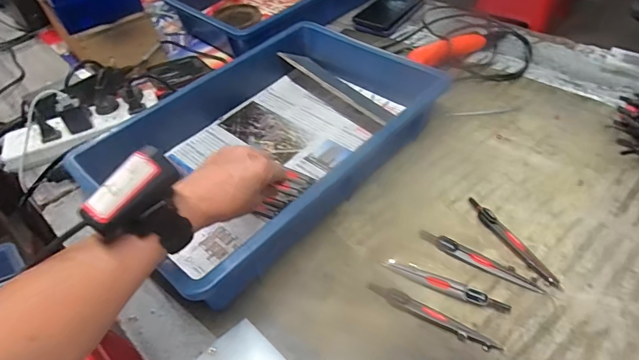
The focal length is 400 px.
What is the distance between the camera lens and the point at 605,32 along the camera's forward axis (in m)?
2.221

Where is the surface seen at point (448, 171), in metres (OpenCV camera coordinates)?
(0.172, -0.012, 0.524)

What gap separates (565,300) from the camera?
39.0cm

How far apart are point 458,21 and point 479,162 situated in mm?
399

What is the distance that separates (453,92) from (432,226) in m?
0.270

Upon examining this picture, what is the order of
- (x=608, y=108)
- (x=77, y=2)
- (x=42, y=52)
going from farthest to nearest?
(x=42, y=52)
(x=77, y=2)
(x=608, y=108)

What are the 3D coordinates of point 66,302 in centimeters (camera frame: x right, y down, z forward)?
(-16.4, 7.9, 25.7)

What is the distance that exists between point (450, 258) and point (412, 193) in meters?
0.099

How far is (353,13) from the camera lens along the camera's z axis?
32.49 inches

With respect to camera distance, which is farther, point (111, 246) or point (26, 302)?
point (111, 246)

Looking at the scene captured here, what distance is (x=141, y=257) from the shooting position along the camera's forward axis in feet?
0.986

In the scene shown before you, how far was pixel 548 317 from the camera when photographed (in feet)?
1.252

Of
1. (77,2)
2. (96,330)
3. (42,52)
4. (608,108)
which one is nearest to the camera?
(96,330)

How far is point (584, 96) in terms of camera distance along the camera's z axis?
0.603 m

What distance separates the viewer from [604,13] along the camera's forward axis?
7.163 feet

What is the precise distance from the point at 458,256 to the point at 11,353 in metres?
0.387

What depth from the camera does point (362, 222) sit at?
0.474 meters

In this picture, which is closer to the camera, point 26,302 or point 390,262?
point 26,302

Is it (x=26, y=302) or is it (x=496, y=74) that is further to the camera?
(x=496, y=74)

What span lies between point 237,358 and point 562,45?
71.9 centimetres

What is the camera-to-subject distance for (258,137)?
1.934 feet

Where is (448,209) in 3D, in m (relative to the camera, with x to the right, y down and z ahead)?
(0.157, 0.035, 0.480)

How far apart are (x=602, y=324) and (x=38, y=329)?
46.1cm
